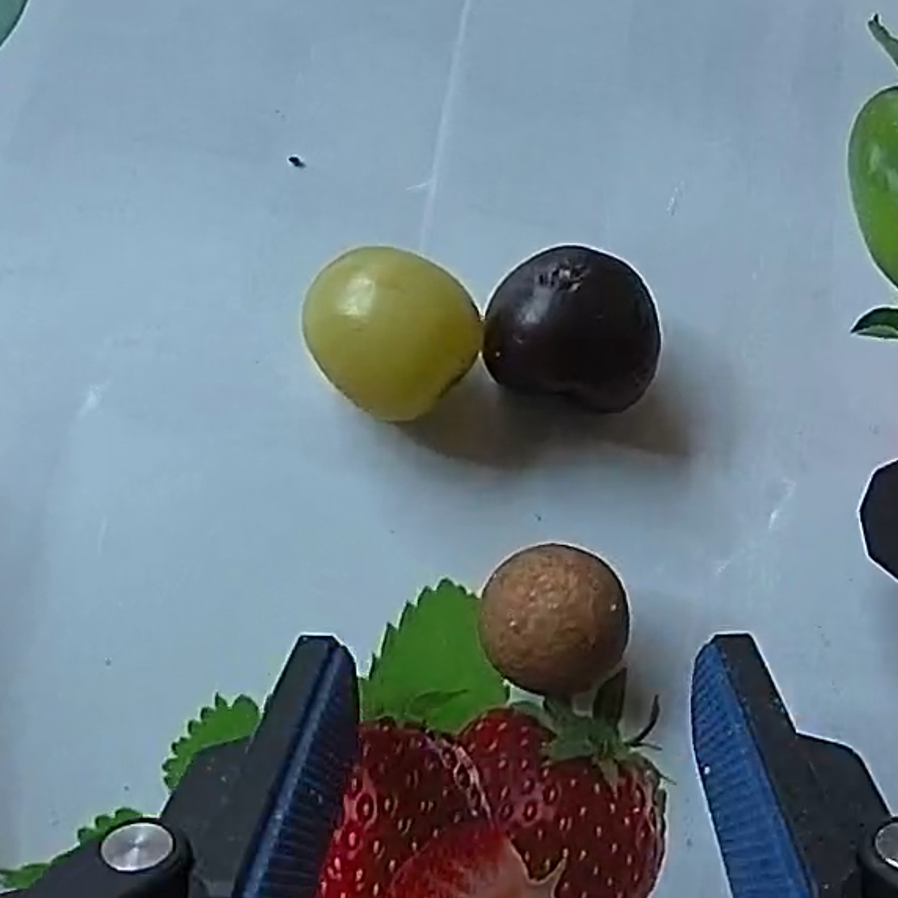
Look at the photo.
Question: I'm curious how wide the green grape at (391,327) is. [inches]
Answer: Around 1.0 inches

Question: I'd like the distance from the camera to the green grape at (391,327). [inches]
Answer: Around 5.3 inches

